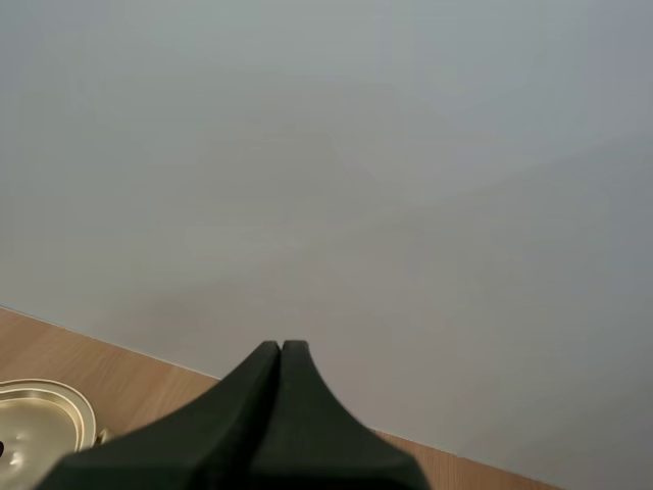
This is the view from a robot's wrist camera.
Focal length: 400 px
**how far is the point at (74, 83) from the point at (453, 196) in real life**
37 centimeters

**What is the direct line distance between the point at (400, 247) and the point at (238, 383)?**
31 centimeters

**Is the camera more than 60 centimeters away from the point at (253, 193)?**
No

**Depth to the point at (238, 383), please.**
8 centimeters

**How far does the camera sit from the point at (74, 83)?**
37 centimeters

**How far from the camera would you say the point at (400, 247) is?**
38 centimeters

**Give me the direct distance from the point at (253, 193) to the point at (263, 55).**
13 centimeters

